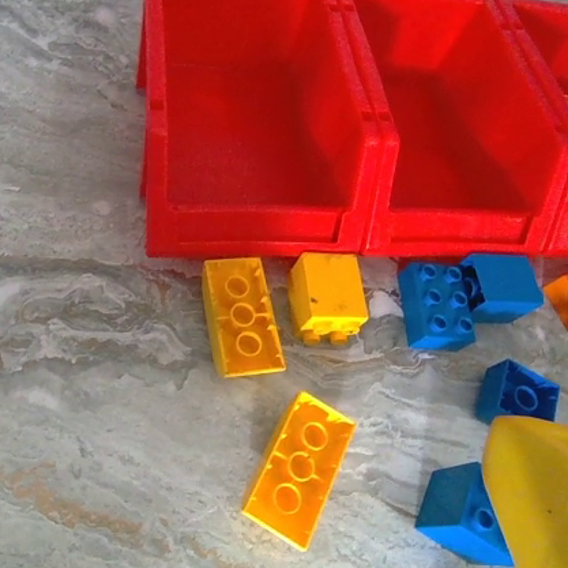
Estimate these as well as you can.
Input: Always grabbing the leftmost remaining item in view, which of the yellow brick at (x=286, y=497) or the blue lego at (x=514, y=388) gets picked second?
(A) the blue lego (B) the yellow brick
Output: A
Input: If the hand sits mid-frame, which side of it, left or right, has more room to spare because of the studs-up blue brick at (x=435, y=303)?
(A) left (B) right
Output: A
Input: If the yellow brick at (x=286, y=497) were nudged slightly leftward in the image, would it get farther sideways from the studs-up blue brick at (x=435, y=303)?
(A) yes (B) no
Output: A
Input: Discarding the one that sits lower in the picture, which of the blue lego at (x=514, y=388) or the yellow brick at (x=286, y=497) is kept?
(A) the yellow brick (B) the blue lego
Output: B
